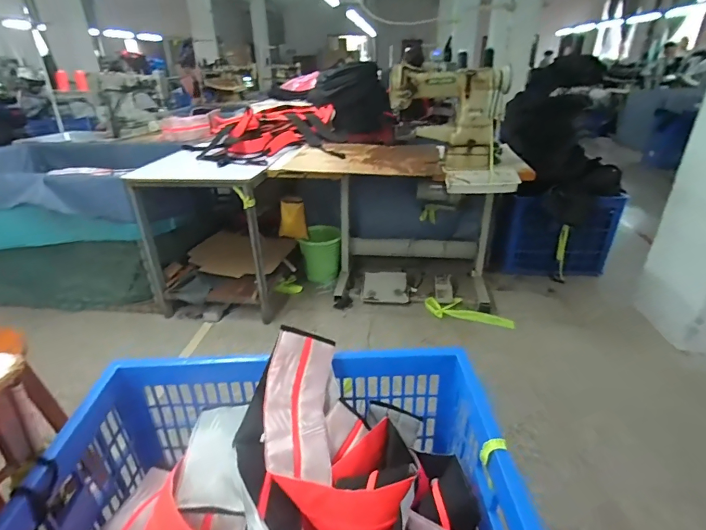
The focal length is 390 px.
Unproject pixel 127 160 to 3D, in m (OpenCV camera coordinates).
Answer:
(-1.297, -0.600, 2.271)

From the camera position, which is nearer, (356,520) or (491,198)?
(356,520)

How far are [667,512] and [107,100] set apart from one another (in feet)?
10.380

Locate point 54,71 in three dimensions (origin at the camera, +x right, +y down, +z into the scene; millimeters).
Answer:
(-1590, -1032, 2109)

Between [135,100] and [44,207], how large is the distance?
1.135 meters

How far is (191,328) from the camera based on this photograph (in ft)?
5.905

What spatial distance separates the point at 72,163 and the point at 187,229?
844mm

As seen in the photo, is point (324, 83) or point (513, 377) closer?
point (513, 377)

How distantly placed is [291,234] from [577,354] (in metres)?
1.381

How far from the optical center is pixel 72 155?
7.373ft

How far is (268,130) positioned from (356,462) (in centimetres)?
169.1

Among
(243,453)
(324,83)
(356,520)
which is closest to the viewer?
(356,520)

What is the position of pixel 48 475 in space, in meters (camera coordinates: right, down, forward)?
(-0.509, 0.351, 0.661)

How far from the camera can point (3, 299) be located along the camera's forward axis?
1910 mm

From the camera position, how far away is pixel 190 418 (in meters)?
0.941

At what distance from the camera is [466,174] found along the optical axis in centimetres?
164.2

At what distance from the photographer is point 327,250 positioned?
206.8 cm

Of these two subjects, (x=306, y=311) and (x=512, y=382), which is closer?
(x=512, y=382)

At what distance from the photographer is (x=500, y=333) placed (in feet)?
5.757

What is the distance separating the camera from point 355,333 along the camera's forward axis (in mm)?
1817

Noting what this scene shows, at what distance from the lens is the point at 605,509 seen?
1.077m

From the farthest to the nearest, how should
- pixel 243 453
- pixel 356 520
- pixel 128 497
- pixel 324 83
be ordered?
pixel 324 83, pixel 128 497, pixel 243 453, pixel 356 520

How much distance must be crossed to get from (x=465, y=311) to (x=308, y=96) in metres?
1.636
